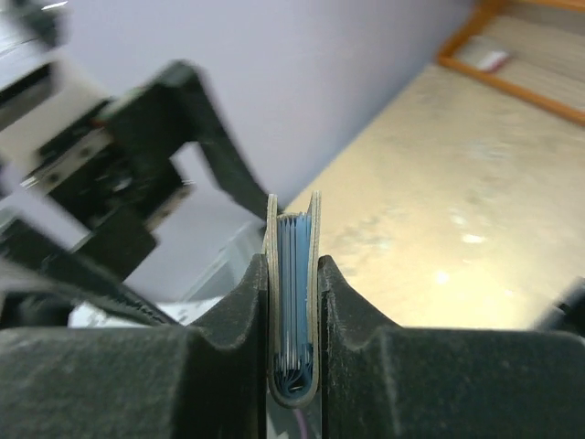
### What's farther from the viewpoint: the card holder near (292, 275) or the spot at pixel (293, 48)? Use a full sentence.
Measured from the camera, the farther of the card holder near (292, 275) and the spot at pixel (293, 48) is the spot at pixel (293, 48).

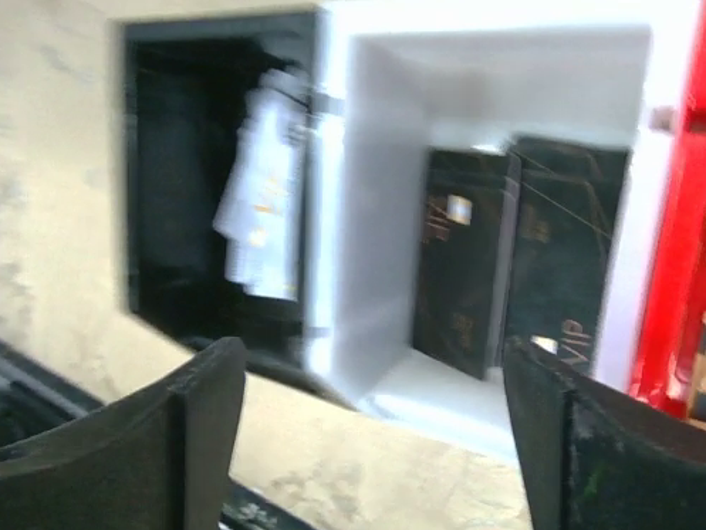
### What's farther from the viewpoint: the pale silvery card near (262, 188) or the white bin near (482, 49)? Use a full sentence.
Measured from the camera, the farther of the pale silvery card near (262, 188) and the white bin near (482, 49) is the pale silvery card.

